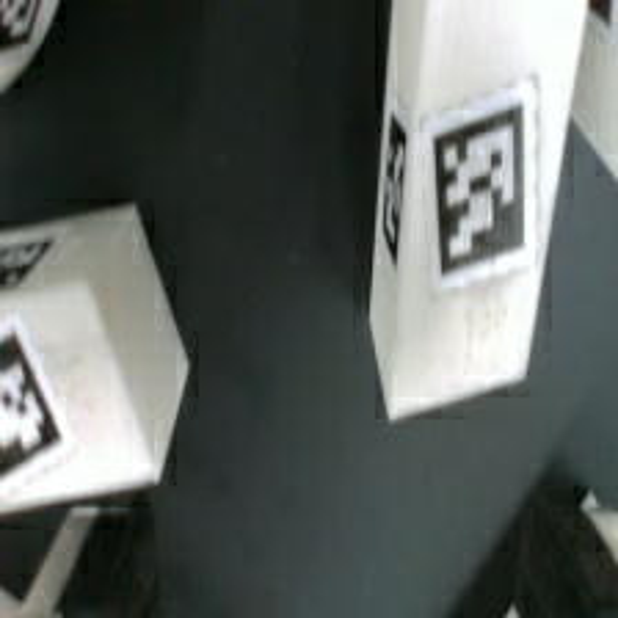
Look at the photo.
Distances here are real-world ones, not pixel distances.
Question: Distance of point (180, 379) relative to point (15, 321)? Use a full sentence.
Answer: The segment joining point (15, 321) and point (180, 379) has a length of 4.6 centimeters.

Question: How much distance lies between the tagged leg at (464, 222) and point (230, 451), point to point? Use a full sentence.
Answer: The straight-line distance between the tagged leg at (464, 222) and point (230, 451) is 9.4 centimeters.

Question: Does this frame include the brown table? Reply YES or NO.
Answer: NO.

